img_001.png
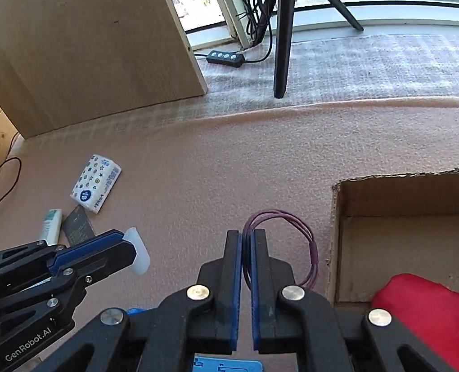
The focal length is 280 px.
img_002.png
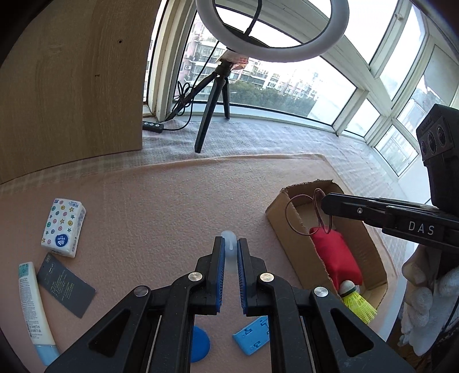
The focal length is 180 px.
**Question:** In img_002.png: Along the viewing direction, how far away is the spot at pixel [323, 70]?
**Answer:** approximately 53.2 cm

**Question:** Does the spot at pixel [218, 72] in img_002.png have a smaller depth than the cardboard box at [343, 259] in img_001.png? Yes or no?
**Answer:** no

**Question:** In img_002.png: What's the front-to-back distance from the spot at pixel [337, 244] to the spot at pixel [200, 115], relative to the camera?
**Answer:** approximately 22.5 cm

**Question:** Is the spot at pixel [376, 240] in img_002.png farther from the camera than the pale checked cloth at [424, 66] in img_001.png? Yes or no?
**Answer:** yes

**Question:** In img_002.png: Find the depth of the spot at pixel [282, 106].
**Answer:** approximately 64.5 cm

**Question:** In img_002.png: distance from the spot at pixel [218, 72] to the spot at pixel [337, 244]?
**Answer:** approximately 41.6 cm

